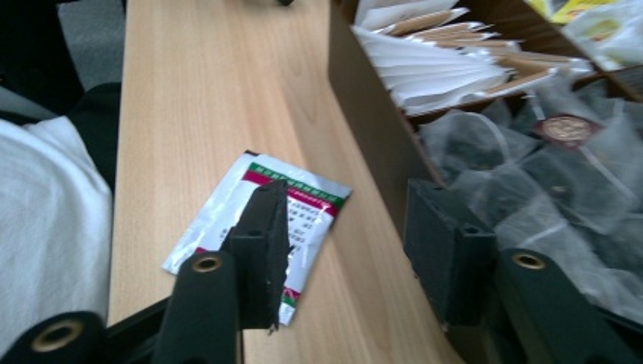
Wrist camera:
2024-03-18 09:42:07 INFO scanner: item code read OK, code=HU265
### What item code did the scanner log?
The scanner logged item code HU265.

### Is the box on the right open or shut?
The box is open at the top.

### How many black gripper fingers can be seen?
Two

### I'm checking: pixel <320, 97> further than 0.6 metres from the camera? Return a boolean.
false

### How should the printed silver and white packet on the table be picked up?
Pinch it gently by an edge

